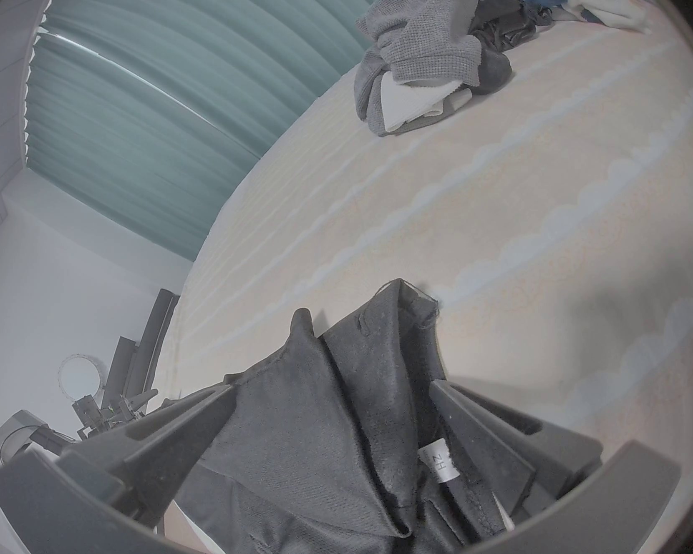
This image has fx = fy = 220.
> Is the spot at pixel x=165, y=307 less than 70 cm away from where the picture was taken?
no
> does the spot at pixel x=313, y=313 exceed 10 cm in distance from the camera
yes
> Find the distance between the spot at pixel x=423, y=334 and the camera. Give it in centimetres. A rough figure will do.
11 cm
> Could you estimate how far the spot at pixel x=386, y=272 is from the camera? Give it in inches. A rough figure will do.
6 in
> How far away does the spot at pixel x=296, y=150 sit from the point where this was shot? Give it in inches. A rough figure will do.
21 in
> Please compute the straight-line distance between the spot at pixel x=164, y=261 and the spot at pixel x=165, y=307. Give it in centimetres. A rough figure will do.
52 cm
